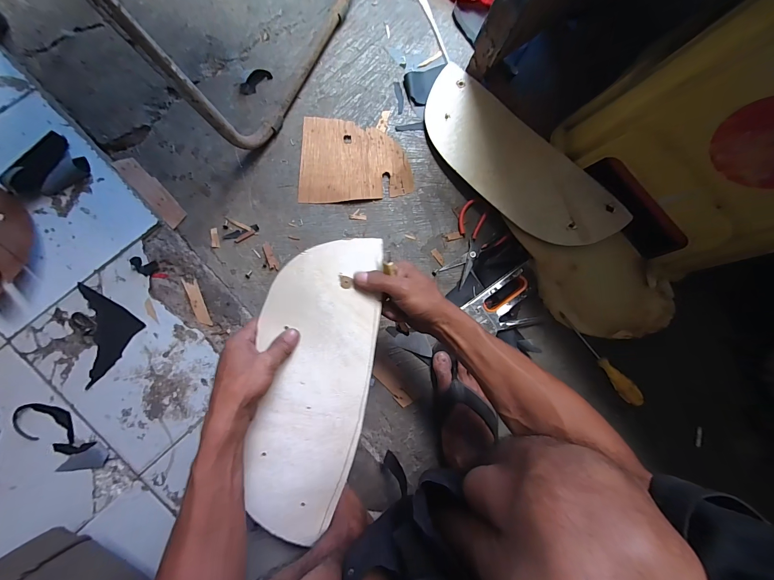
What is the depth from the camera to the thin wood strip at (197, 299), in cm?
56.6
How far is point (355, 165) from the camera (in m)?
0.596
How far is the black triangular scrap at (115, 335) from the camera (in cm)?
53.3
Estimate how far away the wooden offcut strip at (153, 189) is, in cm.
56.7
